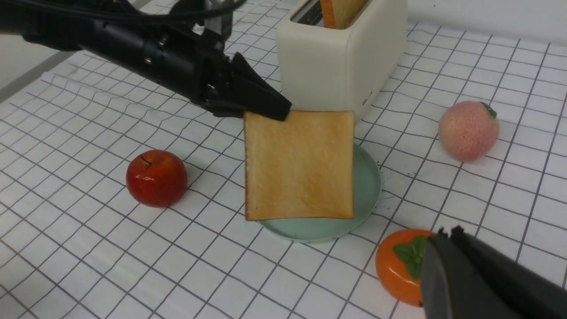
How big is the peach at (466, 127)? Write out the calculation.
True size: about 7.3 cm
Endpoints: (448, 109), (489, 150)
Size in the image = sqrt((489 - 448)^2 + (150 - 109)^2) = 58 px
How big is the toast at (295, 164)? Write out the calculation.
True size: about 11.5 cm
Endpoints: (245, 165), (353, 164)
Size in the image = sqrt((353 - 245)^2 + (165 - 164)^2) = 108 px
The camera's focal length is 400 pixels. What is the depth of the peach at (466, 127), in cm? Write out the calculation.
Depth = focal length * true size / size in the image = 400 * 7.3 / 58 = 50.3 cm
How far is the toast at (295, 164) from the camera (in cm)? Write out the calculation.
Depth = focal length * true size / size in the image = 400 * 11.5 / 108 = 42.6 cm
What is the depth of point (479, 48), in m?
0.73
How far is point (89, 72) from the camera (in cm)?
90.2
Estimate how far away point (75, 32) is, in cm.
36.7
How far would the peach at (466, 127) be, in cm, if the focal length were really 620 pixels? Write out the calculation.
Depth = focal length * true size / size in the image = 620 * 7.3 / 58 = 78.0 cm
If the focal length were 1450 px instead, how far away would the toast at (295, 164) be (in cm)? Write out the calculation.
Depth = focal length * true size / size in the image = 1450 * 11.5 / 108 = 154.4 cm
